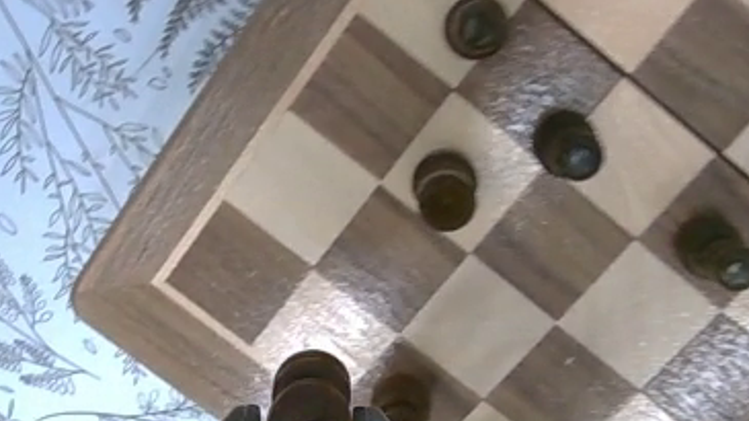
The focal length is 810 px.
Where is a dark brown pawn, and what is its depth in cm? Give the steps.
Position in the image: (711, 249)
Opposite edges: (697, 276), (739, 234)
Apparent size = sqrt((739 - 697)**2 + (276 - 234)**2) = 59 px
True size ~ 1.3 cm
Depth = focal length * true size / apparent size = 810 * 1.3 / 59 = 17.8 cm
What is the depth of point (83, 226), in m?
0.254
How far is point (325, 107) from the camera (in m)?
0.208
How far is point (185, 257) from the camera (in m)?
0.227
